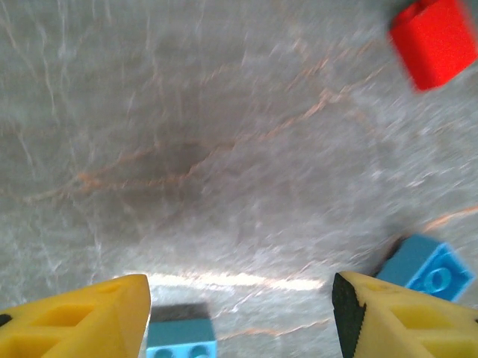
[request] Tell me: which way should the gripper move sideways to line up with the blue lego located at x=188, y=338, left or right?
Options: right | left
[reply] left
[request] Which vertical direction in the image is the blue lego located at x=188, y=338 from the red lego located at x=432, y=33? Answer up or down.
Options: up | down
[reply] down
[request] Where the red lego located at x=432, y=33 is the reference, is the blue lego located at x=188, y=338 right or left of it in the photo?
Options: right | left
[reply] left
[request] Does forward motion of 4.2 centimetres put the gripper's fingertips on the far side of the point level with the red lego located at x=432, y=33?
Options: No | Yes
[reply] No
